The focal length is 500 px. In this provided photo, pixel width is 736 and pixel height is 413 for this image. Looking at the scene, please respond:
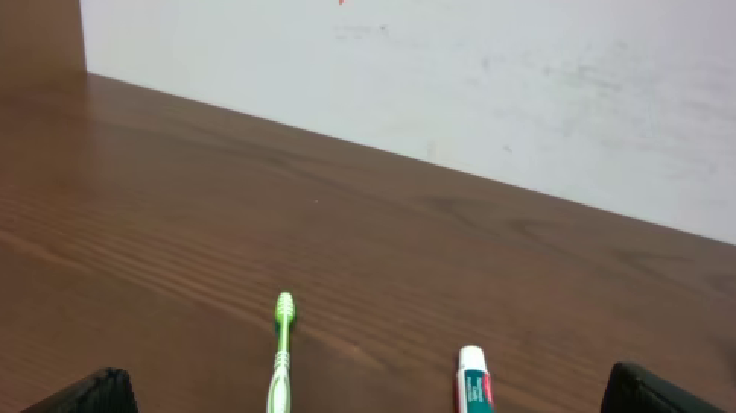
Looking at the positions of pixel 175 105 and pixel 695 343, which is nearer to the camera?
pixel 695 343

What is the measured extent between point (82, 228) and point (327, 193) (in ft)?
0.755

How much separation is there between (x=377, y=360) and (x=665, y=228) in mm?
445

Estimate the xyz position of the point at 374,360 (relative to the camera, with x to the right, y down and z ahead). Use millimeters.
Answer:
(4, 104, 331)

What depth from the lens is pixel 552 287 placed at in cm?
44.4

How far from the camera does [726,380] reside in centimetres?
37.8

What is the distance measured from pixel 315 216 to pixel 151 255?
0.510 ft

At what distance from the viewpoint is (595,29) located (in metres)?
0.514

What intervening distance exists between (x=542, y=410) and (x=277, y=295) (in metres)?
0.200

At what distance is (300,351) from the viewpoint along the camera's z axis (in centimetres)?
32.6

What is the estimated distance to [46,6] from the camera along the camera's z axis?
2.008ft

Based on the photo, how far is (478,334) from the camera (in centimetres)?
37.1

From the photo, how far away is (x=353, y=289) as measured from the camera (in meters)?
0.393

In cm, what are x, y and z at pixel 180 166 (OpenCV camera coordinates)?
(-19.7, -4.2, 51.4)

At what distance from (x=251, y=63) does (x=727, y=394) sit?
1.930 feet

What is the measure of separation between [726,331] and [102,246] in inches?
20.96

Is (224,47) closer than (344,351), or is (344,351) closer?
(344,351)

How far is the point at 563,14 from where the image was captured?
516 mm

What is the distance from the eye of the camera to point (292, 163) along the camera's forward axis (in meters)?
0.568

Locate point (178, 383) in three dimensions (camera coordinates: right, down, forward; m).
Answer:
(-0.113, 0.105, 0.288)

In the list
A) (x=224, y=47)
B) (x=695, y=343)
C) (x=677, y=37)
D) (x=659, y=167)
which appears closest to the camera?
(x=695, y=343)

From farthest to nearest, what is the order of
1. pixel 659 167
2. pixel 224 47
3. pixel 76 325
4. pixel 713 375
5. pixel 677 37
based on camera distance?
pixel 224 47 > pixel 659 167 > pixel 677 37 > pixel 713 375 > pixel 76 325

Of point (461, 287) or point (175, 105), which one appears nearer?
point (461, 287)
